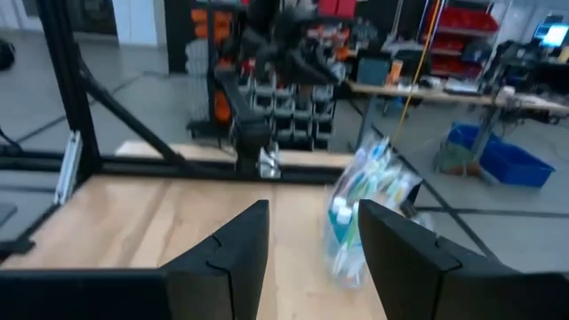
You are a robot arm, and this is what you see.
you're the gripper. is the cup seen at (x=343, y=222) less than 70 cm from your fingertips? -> yes
